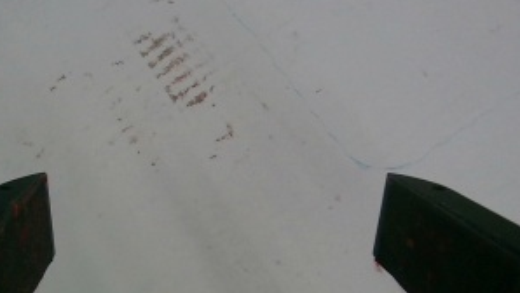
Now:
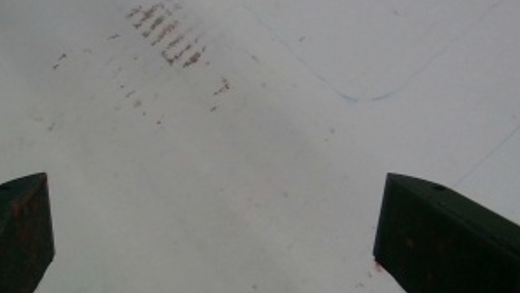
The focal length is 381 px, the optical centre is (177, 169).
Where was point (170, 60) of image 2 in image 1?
[173, 96]
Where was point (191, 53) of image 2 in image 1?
[197, 91]
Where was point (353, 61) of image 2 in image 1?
[370, 123]
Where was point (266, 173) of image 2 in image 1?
[260, 236]
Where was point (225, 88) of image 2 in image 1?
[229, 135]
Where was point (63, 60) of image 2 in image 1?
[62, 81]
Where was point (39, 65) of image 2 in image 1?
[35, 84]
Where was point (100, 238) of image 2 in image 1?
[75, 282]
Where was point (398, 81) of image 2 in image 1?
[417, 151]
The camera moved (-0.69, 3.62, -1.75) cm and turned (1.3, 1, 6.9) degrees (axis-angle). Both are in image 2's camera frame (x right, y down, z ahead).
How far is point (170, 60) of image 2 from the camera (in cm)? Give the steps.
Match in image 1: (173, 96)
Lens distortion: small
Corrected for the turn = (173, 96) rotated by (-1.3, -1, -6.9) degrees = (158, 106)
Shift in y = 106 - 60 = 46 px
Pixels from centre = 106 - 169 = -63 px
Depth = (focal length · move down - pixels from centre · move ahead) / shift = (381 · 3.62 - (-63) · (-1.75)) / 46 = (1379.22 - 110.25) / 46 = 1268.97 / 46 = 27.6 cm
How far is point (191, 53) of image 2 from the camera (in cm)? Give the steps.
Match in image 1: (197, 91)
Lens distortion: small
Corrected for the turn = (197, 91) rotated by (-1.3, -1, -6.9) degrees = (181, 99)
Shift in y = 99 - 53 = 46 px
Pixels from centre = 99 - 169 = -70 px
Depth = (focal length · move down - pixels from centre · move ahead) / shift = (381 · 3.62 - (-70) · (-1.75)) / 46 = (1379.22 - 122.5) / 46 = 1256.72 / 46 = 27.3 cm
